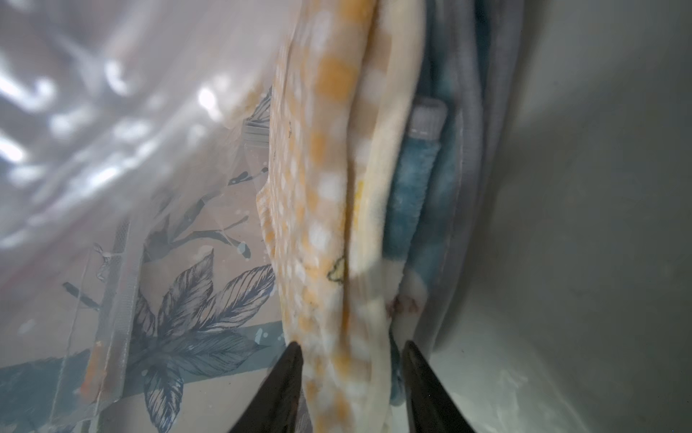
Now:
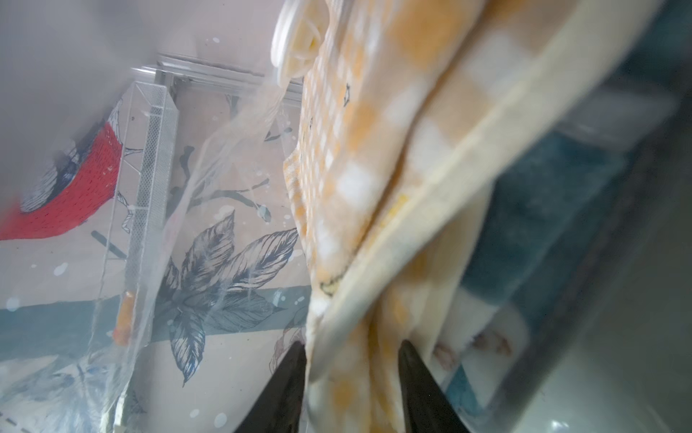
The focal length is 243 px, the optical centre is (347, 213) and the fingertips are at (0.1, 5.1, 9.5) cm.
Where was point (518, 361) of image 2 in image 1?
[422, 314]
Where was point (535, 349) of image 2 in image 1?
[431, 301]
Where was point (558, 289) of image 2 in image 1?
[436, 253]
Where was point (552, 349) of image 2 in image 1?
[441, 298]
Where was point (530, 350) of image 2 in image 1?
[429, 303]
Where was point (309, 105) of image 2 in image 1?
[273, 143]
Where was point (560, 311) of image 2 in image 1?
[441, 270]
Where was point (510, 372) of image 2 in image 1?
[417, 325]
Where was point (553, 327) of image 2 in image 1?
[439, 282]
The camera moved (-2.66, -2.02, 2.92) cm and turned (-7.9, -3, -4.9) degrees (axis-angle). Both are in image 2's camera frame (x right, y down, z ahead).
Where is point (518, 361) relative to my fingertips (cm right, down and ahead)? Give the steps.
In image 1: (422, 314)
Lens distortion: small
Without the rotation = (422, 314) rotated by (7.9, 3, 4.9) degrees = (425, 284)
Parallax in x = 425 - 518 = -93 px
Pixels from centre = 425 - 347 = 78 px
Depth = (focal length · move right - pixels from centre · move ahead) / parallax = (243 · (-2.66) - 78 · 2.92) / (-93) = (-646.38 - 227.76) / (-93) = -874.14 / (-93) = 9.4 cm
Right of the camera ≈ 6.6 cm
Down from the camera ≈ 5.3 cm
Offset = (right, down, depth) - fingertips = (6.6, 5.3, 9.4) - (0.1, 5.1, 9.5) = (6.5, 0.2, -0.1) cm
Between the fingers? no
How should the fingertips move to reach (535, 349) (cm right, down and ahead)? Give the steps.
In image 1: (431, 301)
Lens distortion: small
Without the rotation = (431, 301) rotated by (7.9, 3, 4.9) degrees = (435, 273)
Parallax in x = 435 - 535 = -100 px
Pixels from centre = 435 - 347 = 88 px
Depth = (focal length · move right - pixels from centre · move ahead) / parallax = (243 · (-2.66) - 88 · 2.92) / (-100) = (-646.38 - 256.96) / (-100) = -903.34 / (-100) = 9.0 cm
Right of the camera ≈ 7.0 cm
Down from the camera ≈ 4.7 cm
Offset = (right, down, depth) - fingertips = (7.0, 4.7, 9.0) - (0.1, 5.1, 9.5) = (6.9, -0.4, -0.5) cm
Between the fingers? no
